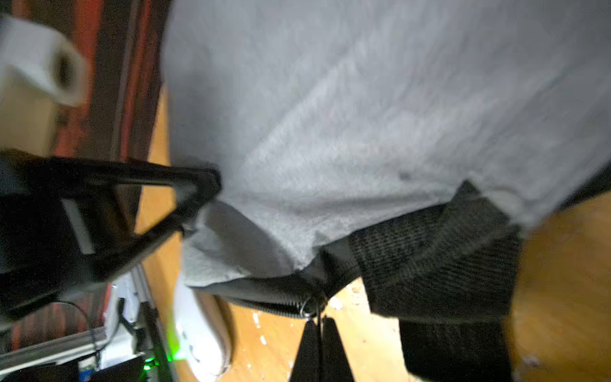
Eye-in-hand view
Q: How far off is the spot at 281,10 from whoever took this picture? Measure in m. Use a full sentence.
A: Seen from the camera, the spot at 281,10 lies at a depth of 0.107 m.
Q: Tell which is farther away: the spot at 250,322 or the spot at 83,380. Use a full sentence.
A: When the spot at 250,322 and the spot at 83,380 are compared by camera distance, the farther is the spot at 83,380.
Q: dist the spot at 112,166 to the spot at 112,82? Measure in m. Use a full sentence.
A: The estimated distance from the spot at 112,82 to the spot at 112,166 is 0.396 m.
